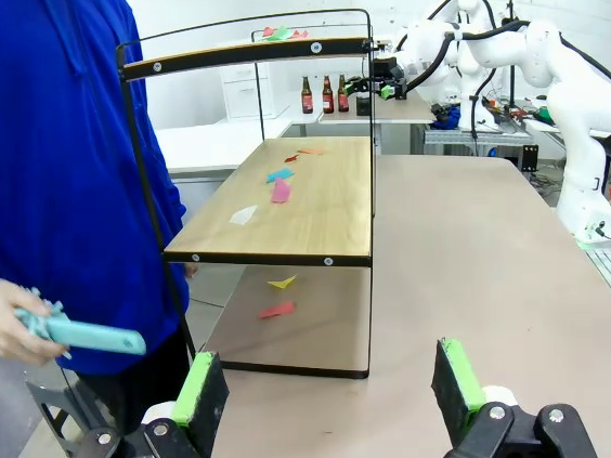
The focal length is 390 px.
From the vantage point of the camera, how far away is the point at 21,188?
1.355 ft

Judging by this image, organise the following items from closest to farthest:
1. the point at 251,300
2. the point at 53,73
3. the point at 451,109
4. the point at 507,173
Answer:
the point at 53,73 < the point at 251,300 < the point at 507,173 < the point at 451,109

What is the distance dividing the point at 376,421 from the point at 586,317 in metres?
0.34

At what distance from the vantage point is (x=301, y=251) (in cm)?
34.8

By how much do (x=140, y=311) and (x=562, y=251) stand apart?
74.1cm

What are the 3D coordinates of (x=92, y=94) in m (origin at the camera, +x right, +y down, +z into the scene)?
(-0.302, -0.193, 0.481)

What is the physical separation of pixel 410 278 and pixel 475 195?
14.27 inches

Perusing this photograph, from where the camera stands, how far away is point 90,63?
46.3 centimetres

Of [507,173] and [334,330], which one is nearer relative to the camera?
[334,330]

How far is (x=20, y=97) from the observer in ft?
1.25

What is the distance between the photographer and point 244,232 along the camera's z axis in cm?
39.0

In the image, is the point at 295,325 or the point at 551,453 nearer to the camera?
the point at 551,453

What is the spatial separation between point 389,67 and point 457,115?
1.27 metres

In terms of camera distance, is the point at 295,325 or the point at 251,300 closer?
the point at 295,325

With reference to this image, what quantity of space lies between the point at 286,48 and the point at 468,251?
1.600 feet

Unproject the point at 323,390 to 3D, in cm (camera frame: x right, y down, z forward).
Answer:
(2.0, 17.5, 40.2)

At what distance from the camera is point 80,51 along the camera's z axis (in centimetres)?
44.6

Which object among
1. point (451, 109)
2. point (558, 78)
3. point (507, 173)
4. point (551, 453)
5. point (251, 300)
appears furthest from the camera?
point (451, 109)

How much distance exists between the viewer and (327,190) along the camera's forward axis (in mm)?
472

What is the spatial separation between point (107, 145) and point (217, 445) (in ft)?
1.42

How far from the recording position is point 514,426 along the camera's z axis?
8.5 cm

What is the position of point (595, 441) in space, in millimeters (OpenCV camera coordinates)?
(301, 217, 282)

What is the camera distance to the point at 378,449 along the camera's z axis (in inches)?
12.95
